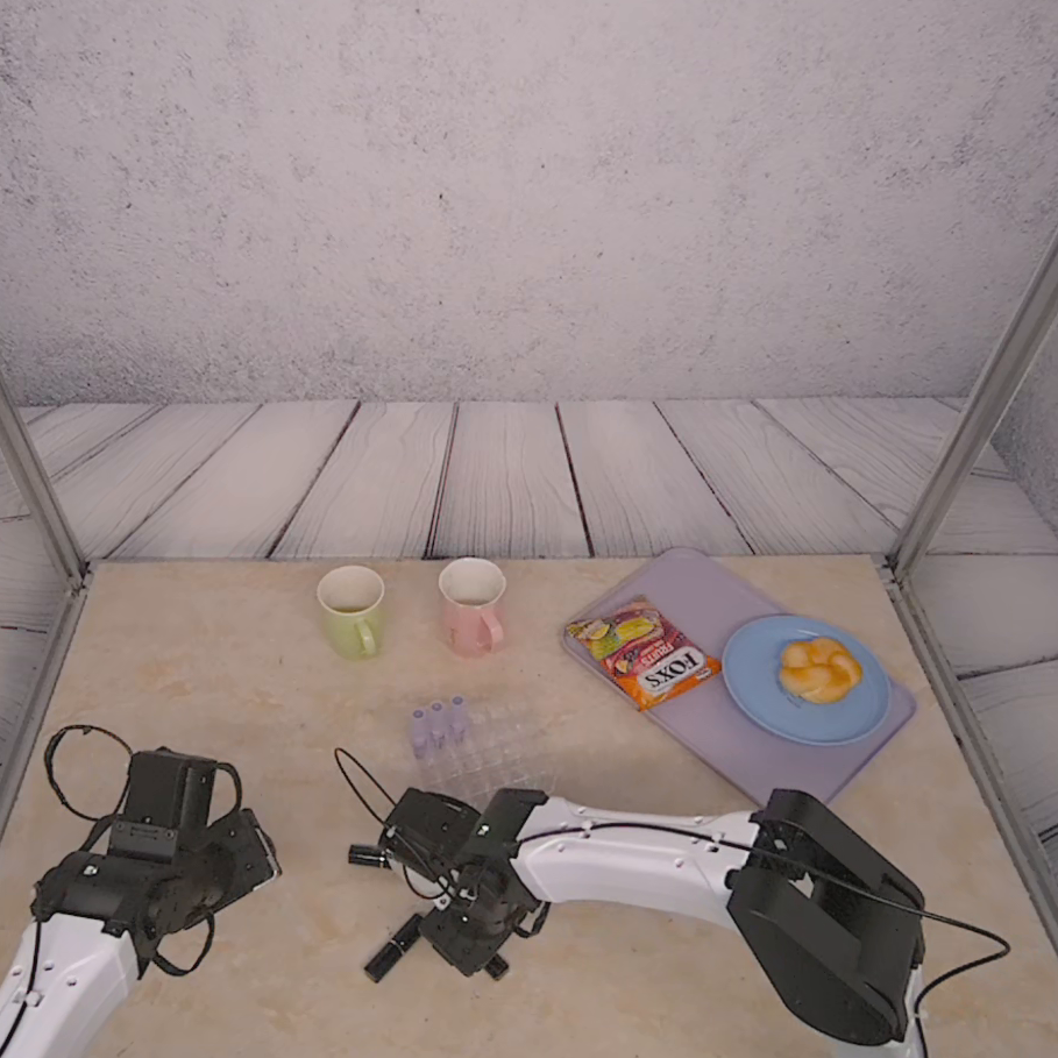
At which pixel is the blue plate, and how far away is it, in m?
(750, 670), 1.088 m
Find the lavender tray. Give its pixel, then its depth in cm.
(712, 603), 118.7 cm
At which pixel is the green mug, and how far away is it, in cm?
(350, 596), 108.3 cm
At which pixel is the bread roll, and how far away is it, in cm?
(819, 672), 106.5 cm
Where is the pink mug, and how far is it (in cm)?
(471, 589), 108.0 cm
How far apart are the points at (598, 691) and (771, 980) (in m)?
0.585
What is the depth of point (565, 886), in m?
0.611
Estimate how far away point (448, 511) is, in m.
1.206
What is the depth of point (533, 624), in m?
1.186
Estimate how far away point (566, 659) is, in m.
1.121
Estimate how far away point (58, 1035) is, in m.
0.486
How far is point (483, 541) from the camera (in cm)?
124.8
